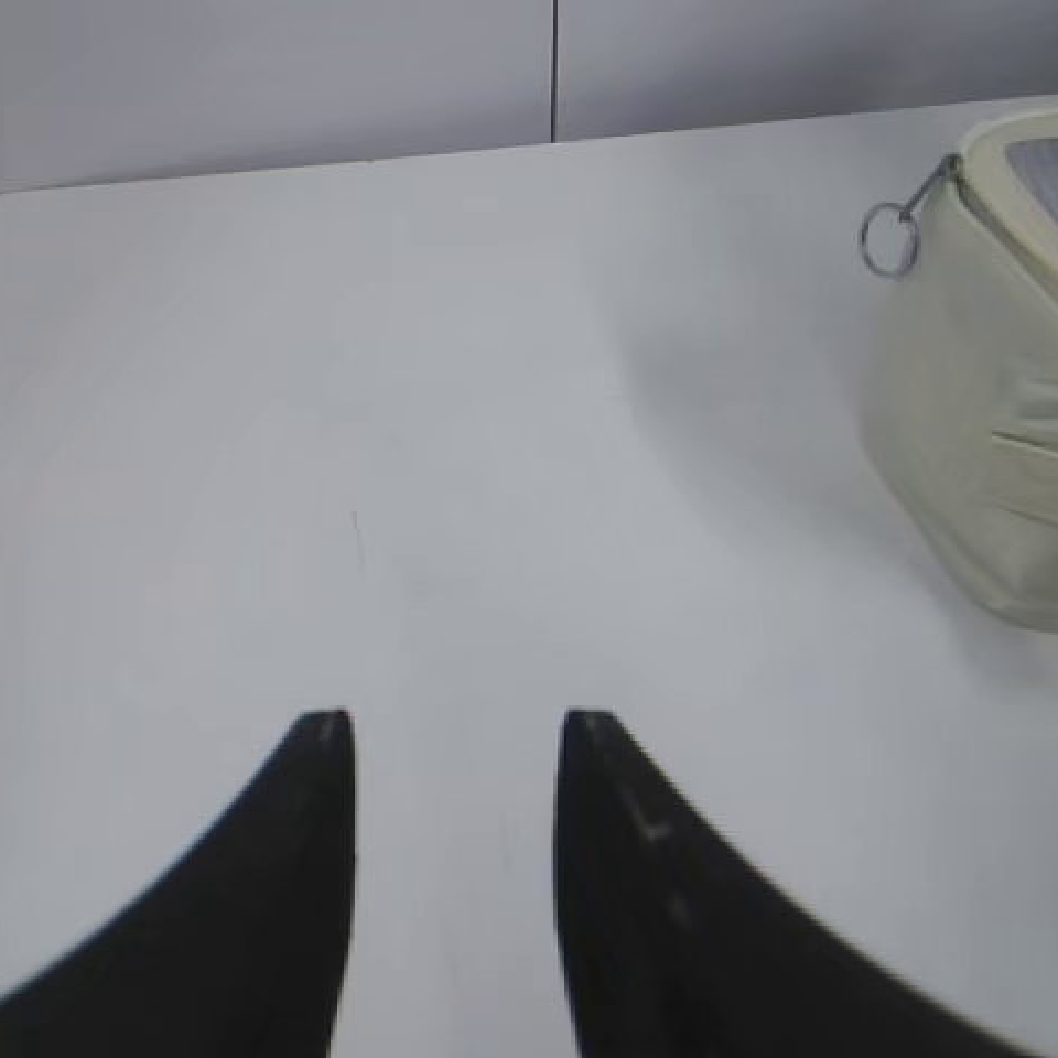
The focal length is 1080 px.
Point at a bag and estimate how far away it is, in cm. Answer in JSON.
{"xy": [1023, 422], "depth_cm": 36.8}
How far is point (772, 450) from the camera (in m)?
0.501
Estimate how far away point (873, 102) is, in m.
0.739
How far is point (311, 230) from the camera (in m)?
0.653
